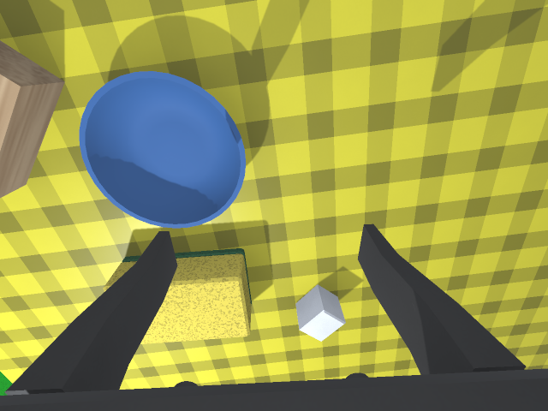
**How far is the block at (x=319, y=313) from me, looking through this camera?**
21.2cm.

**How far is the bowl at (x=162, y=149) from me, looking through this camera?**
17.1cm.

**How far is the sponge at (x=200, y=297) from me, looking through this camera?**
19.0cm.

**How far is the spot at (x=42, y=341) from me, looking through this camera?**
25.7cm.

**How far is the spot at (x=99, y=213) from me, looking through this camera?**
19.6cm.

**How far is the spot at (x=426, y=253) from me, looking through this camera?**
22.3cm.

